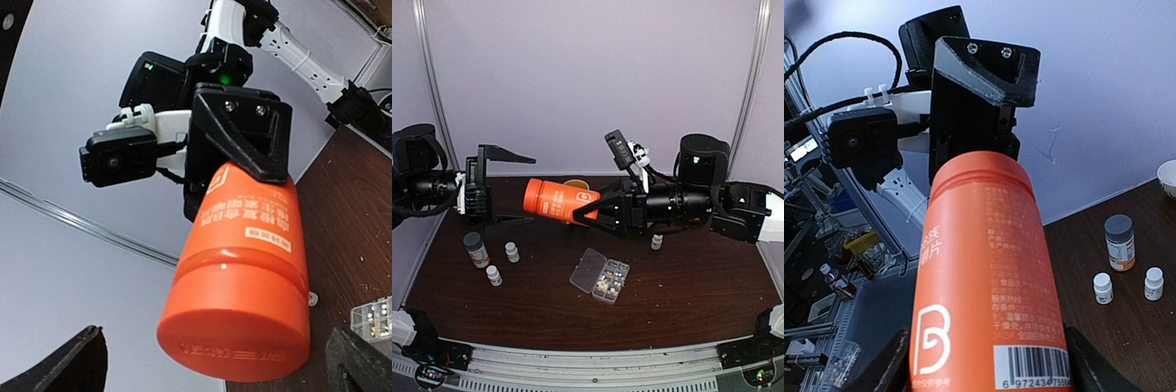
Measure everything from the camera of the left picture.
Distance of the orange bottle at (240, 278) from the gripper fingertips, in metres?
0.035 metres.
